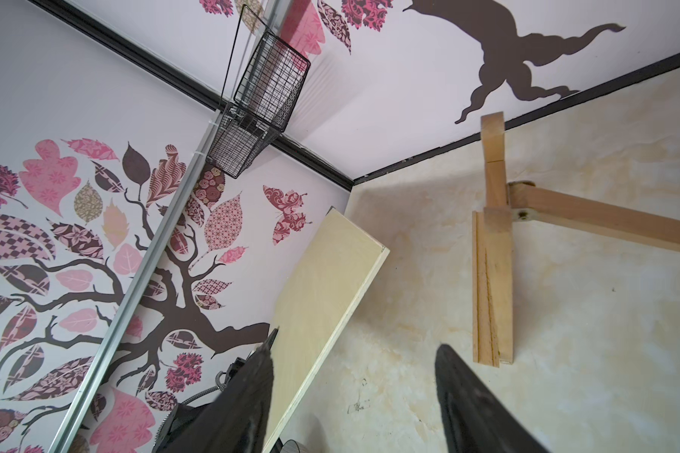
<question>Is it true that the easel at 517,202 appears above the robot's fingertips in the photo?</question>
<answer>Yes.</answer>
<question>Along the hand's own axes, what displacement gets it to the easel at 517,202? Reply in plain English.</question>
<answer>Should be 4.5 inches right, 0.7 inches up and 4.1 inches forward.</answer>
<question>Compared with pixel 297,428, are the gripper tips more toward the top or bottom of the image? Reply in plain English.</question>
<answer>The gripper tips are nearer the top of the image than pixel 297,428.</answer>
